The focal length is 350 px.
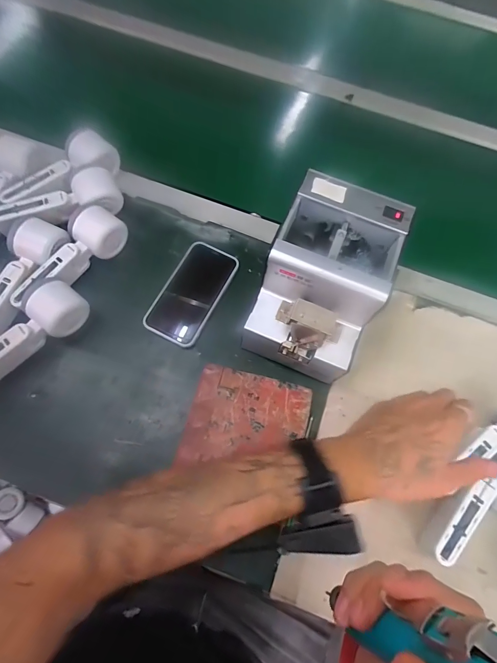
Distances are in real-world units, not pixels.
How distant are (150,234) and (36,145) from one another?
0.603ft

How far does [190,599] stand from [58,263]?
1.569 ft

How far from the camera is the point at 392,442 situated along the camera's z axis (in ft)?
1.020

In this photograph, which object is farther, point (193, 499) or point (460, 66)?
point (460, 66)

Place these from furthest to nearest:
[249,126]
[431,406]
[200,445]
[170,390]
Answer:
[249,126], [170,390], [200,445], [431,406]

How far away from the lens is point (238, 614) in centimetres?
47.3

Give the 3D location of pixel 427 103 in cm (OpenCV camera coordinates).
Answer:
(66.7, -85.2, 131.4)

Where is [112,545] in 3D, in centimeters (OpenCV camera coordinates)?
(-9.8, 15.3, 25.2)

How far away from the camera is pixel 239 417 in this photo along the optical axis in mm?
392

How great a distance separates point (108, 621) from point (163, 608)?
6.9 cm

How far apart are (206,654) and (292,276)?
1.689 ft

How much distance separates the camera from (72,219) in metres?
0.443

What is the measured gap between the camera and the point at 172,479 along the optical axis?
291 millimetres

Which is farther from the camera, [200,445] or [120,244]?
[120,244]

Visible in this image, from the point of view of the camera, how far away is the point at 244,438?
384mm

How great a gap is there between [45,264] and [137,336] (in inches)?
5.46

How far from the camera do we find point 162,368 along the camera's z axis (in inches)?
17.35

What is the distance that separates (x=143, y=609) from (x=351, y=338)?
440 mm

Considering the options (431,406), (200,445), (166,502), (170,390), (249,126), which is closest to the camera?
(166,502)

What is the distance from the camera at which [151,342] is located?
0.450m

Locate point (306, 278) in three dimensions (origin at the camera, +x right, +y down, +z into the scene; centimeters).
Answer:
(5.8, -5.3, 35.2)

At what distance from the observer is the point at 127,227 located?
1.576ft

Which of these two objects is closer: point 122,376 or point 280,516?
point 280,516
